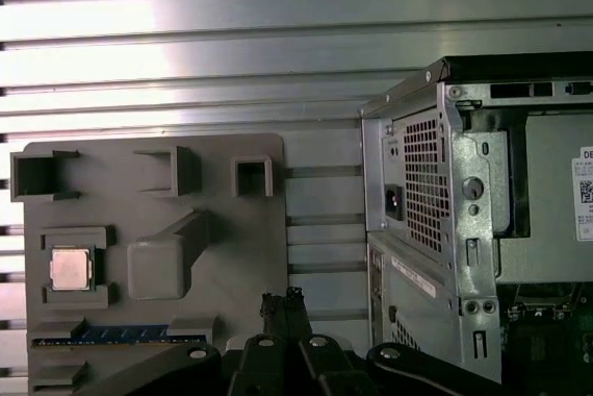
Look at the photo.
[request] With y measured upward from the image's bottom edge, is the y of the blue-edged card at pixel (105, 339) less than the y of the cpu?
[reply] Yes.
[request] To get the cpu more centred, should the arm rotate the camera a bit right?
[reply] No.
[request] Between saying the cpu is on the photo's right and saying it is on the photo's left, which is accurate, the second or the first?
[reply] The second.
[request] Starting at the middle of the photo, does the path to the blue-edged card at pixel (105, 339) head away from or towards the left border?
[reply] Towards.
